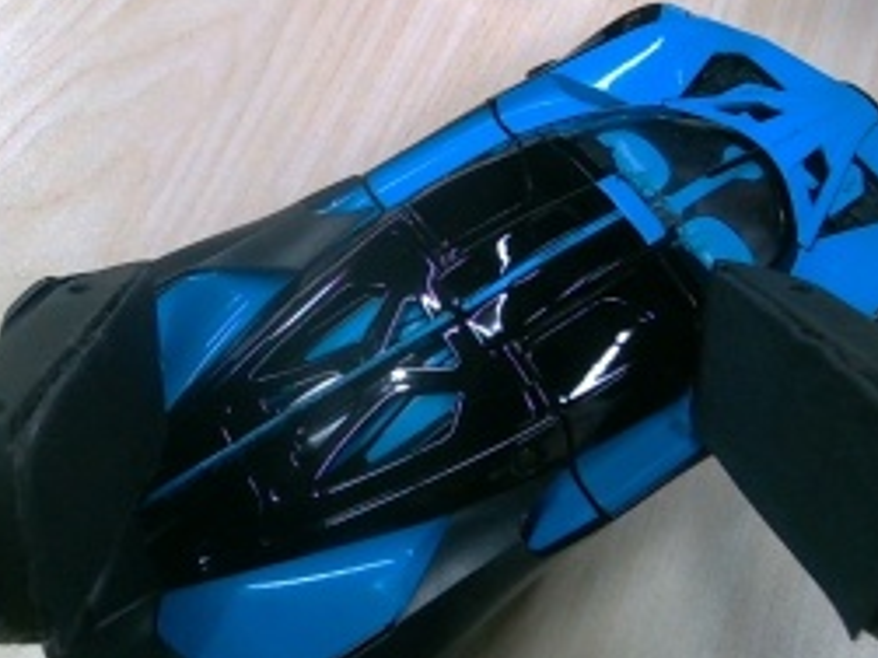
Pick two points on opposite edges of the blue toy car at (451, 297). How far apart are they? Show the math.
Real span ≈ 6.0 cm
Edges: (383, 165), (577, 538)
Span in the image = √((577 - 383)² + (538 - 165)²) = 420 px
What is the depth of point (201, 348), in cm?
10.0
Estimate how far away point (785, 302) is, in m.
0.08
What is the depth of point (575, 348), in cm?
9.7
